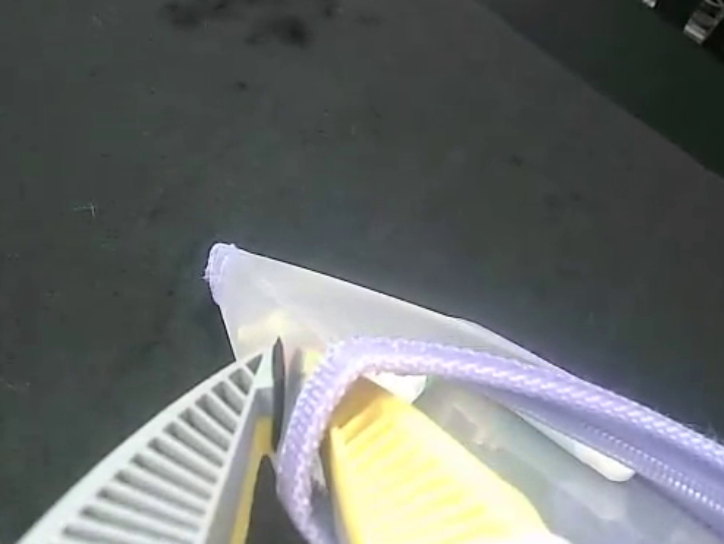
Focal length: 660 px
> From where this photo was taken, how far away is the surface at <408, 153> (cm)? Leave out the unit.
34.4
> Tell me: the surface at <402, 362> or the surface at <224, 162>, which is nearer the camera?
surface at <402, 362>
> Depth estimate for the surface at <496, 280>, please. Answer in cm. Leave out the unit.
32.5
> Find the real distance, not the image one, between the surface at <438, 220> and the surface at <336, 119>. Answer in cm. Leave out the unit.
7.5
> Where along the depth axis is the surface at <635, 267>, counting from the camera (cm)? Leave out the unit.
34.2
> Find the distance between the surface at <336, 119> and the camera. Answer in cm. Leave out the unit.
34.3
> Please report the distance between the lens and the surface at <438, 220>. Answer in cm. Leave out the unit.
33.2
